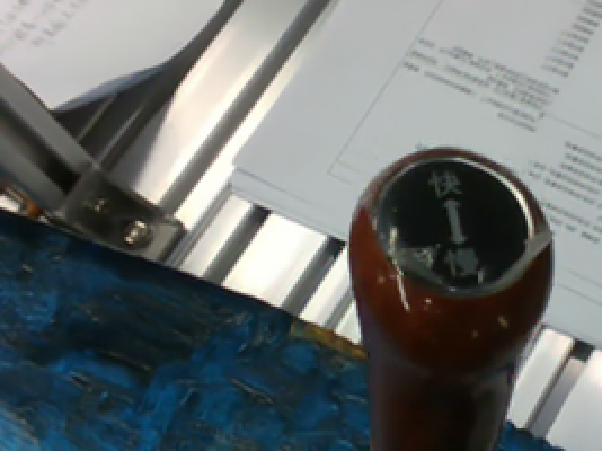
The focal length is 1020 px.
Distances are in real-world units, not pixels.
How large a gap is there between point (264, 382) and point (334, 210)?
0.083 metres

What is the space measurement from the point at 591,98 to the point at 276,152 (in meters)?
0.148

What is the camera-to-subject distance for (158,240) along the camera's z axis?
1.540 feet

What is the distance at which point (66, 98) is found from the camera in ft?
1.610

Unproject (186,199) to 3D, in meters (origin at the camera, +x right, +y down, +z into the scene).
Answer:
(-0.052, -0.012, 0.485)

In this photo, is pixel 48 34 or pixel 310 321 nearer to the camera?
pixel 310 321

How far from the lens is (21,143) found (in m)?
0.416

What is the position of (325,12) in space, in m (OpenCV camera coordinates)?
(0.013, -0.106, 0.512)

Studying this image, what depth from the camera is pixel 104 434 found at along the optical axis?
0.443m

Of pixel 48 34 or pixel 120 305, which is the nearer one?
pixel 120 305

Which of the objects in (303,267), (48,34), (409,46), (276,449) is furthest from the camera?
(48,34)

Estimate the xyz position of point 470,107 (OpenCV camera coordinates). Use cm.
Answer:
(7.8, -5.5, 46.8)

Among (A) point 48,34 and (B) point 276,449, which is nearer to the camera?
(B) point 276,449

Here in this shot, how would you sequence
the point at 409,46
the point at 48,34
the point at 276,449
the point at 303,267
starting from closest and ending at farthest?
the point at 276,449
the point at 303,267
the point at 409,46
the point at 48,34

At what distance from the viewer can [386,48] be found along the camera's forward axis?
49.2 centimetres

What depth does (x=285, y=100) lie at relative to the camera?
1.611ft

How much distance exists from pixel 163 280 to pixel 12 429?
0.286 feet

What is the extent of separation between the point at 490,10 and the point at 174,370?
0.224 meters

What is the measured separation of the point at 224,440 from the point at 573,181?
7.37 inches

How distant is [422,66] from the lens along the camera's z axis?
483 millimetres

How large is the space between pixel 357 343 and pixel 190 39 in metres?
0.183

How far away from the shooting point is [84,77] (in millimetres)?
511

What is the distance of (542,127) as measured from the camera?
45.5cm
